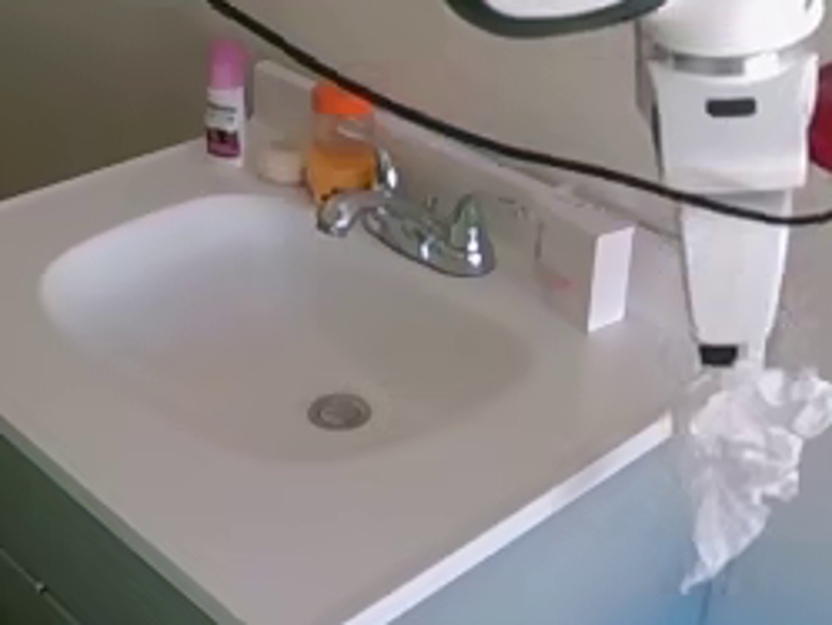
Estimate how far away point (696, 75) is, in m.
0.59
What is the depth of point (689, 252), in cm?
58.7
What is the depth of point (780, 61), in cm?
58.1
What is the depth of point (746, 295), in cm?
59.5
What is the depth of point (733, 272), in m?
0.59
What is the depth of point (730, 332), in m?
0.61
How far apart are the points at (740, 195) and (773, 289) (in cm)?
4.6
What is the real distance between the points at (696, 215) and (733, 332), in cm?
6.1
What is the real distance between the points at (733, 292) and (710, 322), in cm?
1.9
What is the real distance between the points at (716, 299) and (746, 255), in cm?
2.6
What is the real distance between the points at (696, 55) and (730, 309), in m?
0.12
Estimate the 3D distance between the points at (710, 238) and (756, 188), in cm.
3.0
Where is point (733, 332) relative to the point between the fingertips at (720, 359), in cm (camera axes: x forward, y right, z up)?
-14.2, -2.4, 1.0
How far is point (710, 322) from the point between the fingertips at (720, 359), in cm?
14.9
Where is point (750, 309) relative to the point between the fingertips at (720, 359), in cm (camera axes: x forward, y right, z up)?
-15.2, -1.8, 2.0
